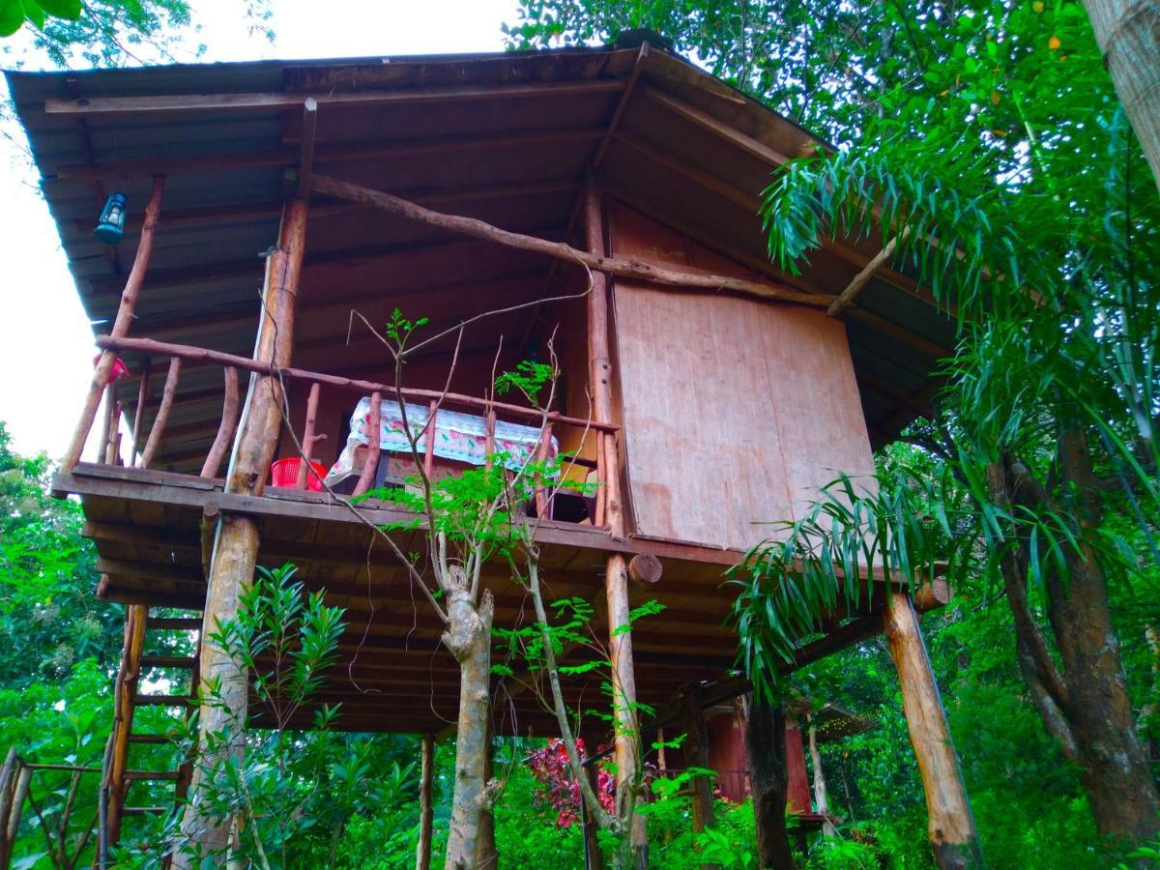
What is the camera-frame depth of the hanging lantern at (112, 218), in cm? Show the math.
Edges: (122, 193), (104, 242)
Actual size across the view ≈ 30.5 cm
Size in pixels = √((122 - 104)² + (242 - 193)²) = 52 px
Focal length ≈ 840 px
Depth = focal length · actual size / size in pixels = 840 · 30.5 / 52 = 492.7 cm
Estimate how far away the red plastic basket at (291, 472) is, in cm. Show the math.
Edges: (270, 468), (326, 474)
Actual size across the view ≈ 37.4 cm
Size in pixels = √((326 - 270)² + (474 - 468)²) = 56 px
Depth = focal length · actual size / size in pixels = 840 · 37.4 / 56 = 561.0 cm
